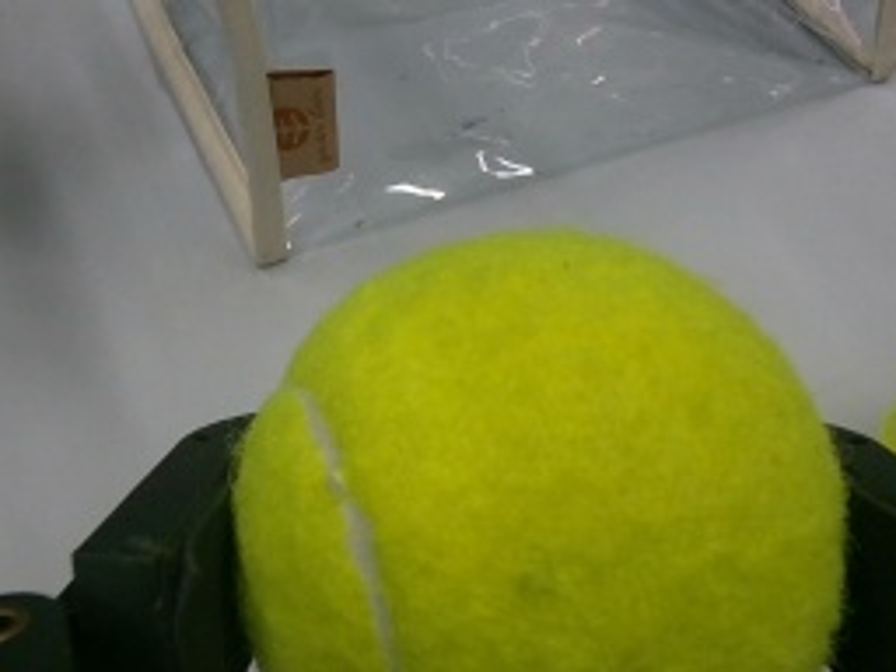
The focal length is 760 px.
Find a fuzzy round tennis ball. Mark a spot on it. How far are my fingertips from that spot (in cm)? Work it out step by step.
Where the fingertips would meet: at (517, 463), depth ≈ 11.2 cm
Fuzzy round tennis ball: at (537, 498), depth ≈ 5.7 cm
Forward = object depth - fingertip depth = 5.7 - 11.2 = -5.5 cm
Right of the fingertips ≈ -0.3 cm
Down from the fingertips ≈ -0.1 cm
Straight-line distance = √(forward² + right² + down²) = √((-5.5)² + (-0.3)² + (-0.1)²) = 5.5 cm
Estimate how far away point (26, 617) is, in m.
0.064
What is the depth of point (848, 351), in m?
0.221
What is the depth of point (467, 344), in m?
0.063
